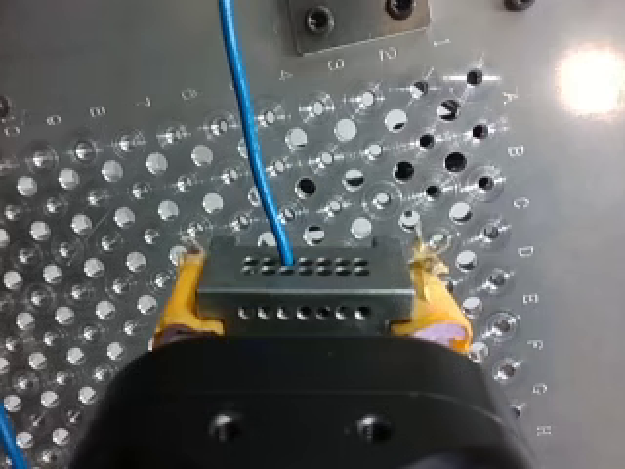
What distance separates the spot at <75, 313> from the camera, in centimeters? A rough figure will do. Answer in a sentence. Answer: It's roughly 27 centimeters from the lens.
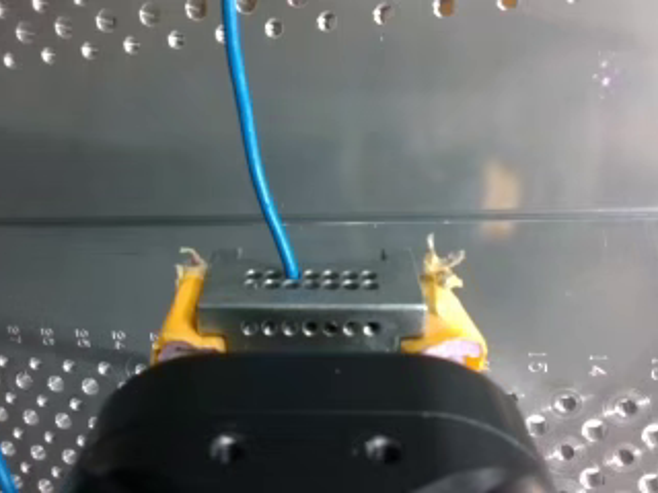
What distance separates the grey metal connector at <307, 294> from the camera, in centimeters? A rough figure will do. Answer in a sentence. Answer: It's roughly 11 centimeters from the lens.
